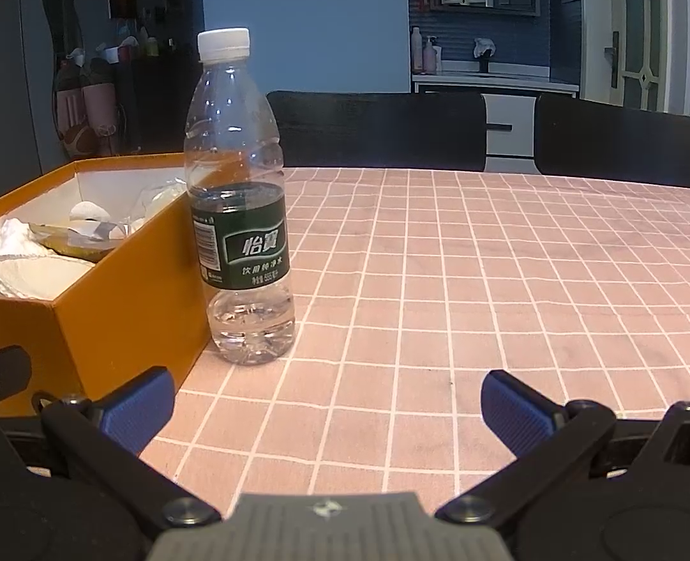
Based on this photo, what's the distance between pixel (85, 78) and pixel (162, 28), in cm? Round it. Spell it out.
One hundred four centimetres.
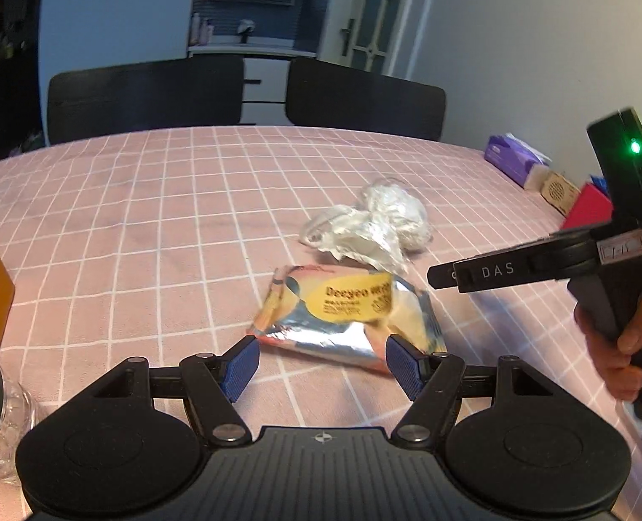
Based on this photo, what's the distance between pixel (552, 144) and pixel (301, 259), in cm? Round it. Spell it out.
Seventy-four centimetres.
